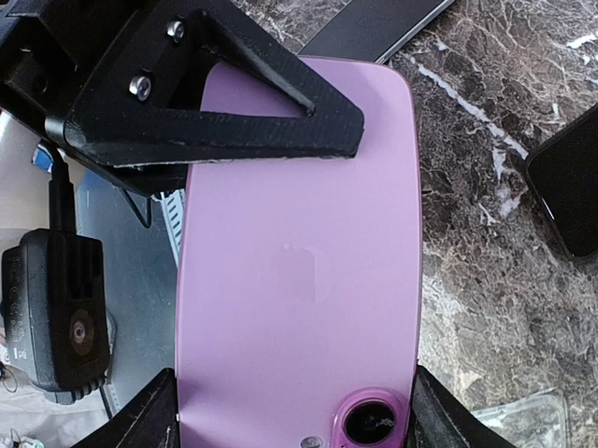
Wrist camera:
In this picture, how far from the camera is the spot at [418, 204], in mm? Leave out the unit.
90
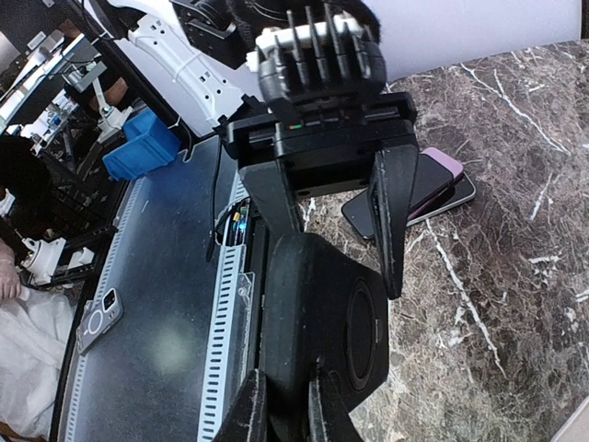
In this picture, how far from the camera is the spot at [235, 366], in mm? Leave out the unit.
378
